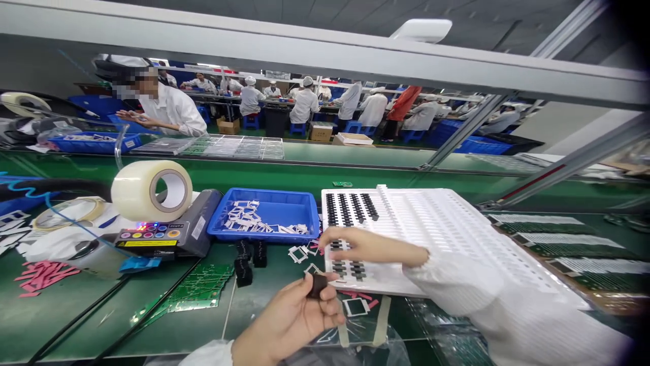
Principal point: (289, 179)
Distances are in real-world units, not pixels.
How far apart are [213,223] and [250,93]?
3392 mm

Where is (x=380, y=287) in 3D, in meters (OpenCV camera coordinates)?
(0.161, 0.255, 0.282)

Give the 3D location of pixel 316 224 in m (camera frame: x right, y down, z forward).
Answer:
(0.064, 0.144, 0.386)

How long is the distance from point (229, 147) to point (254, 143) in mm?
163

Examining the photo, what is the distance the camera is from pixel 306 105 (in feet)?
9.798

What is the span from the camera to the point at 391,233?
37.2 cm

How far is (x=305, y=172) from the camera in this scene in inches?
51.12

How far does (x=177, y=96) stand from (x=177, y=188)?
1070mm

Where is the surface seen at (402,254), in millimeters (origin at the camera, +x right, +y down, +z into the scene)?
(153, 133, 214)

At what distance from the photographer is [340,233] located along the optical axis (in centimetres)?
25.6

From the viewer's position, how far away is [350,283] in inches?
11.27

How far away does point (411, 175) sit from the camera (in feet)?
3.063

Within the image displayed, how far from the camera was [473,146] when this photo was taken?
2.463 metres

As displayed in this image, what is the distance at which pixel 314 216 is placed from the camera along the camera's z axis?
0.402 metres

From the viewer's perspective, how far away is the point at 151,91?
897 millimetres

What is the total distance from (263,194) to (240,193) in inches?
2.85

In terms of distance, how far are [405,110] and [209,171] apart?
409.9 centimetres
